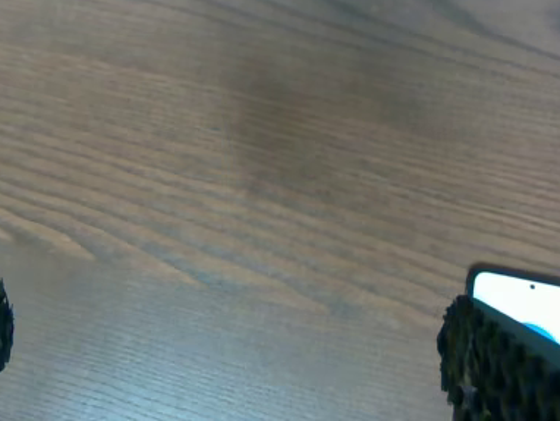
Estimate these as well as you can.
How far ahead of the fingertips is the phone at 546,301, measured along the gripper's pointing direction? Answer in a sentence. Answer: Looking down the gripper's axis, the fingertips are behind the phone at 546,301 by 15.7cm.
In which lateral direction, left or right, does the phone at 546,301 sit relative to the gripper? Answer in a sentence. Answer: The phone at 546,301 is positioned to the gripper's right.
